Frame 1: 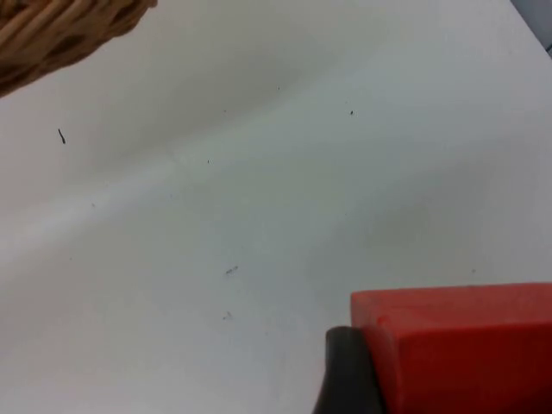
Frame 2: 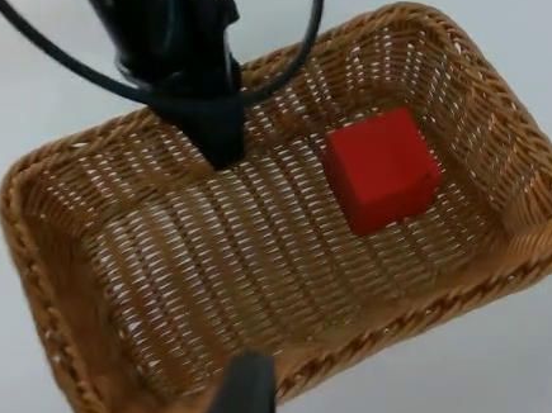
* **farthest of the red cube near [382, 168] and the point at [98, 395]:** red cube near [382, 168]
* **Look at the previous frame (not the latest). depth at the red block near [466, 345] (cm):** 8.6
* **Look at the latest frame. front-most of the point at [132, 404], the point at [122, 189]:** point at [132, 404]
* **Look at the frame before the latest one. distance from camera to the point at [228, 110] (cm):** 46.7
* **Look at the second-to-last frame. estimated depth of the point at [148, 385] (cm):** 41.5
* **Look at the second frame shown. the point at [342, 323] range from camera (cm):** 52.9
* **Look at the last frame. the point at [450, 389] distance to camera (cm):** 52.6
